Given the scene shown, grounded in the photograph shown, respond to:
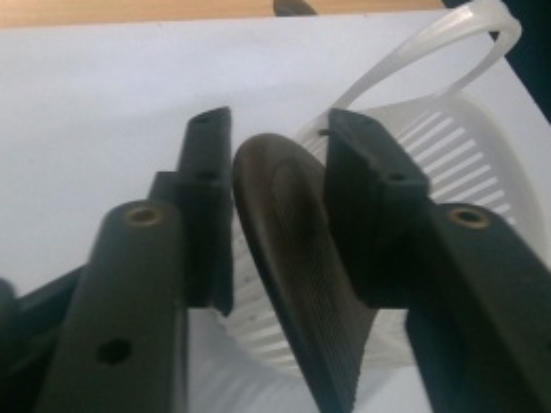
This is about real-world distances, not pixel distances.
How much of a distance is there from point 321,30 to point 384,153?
275mm

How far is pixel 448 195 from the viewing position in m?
0.24

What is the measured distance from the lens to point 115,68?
0.764 ft

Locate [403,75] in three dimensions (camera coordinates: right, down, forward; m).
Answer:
(0.105, -0.109, 0.382)

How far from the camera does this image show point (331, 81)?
1.063ft

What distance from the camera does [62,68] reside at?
0.22m

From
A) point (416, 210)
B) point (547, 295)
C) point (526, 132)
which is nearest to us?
point (547, 295)

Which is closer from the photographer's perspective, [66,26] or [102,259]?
[102,259]

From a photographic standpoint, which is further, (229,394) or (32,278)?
(229,394)

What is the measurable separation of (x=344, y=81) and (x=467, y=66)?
7.12 inches

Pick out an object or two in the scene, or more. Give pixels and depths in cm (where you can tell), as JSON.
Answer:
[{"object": "ribbed comb", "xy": [293, 265]}, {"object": "slotted basket", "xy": [465, 155], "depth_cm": 22.9}]

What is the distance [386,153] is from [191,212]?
4.2cm

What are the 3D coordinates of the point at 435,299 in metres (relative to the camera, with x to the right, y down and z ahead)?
(0.025, 0.015, 0.075)

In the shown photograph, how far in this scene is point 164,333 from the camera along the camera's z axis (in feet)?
0.19

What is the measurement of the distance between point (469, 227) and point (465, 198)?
0.17 metres

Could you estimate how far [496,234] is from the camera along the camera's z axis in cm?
7.8

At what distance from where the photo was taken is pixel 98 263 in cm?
6.9

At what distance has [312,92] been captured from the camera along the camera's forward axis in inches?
12.13
